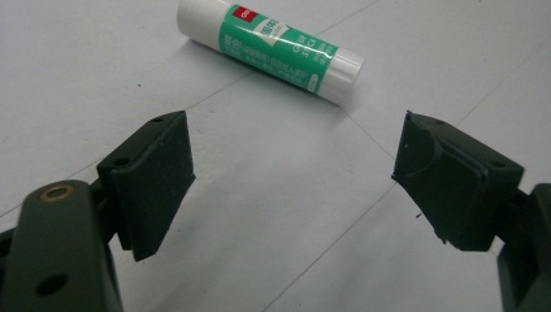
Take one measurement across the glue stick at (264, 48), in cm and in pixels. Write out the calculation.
Real size ≈ 2.5 cm
Endpoints: (256, 68), (277, 21)
Size in the image = sqrt((277 - 256)^2 + (68 - 21)^2) = 51 px
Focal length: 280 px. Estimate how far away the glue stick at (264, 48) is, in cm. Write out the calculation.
Depth = focal length * real size / size in the image = 280 * 2.5 / 51 = 13.7 cm
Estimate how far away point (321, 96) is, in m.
0.14
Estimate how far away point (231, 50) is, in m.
0.14
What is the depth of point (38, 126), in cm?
13.0
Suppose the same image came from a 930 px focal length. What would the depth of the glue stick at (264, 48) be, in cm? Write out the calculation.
Depth = focal length * real size / size in the image = 930 * 2.5 / 51 = 45.6 cm
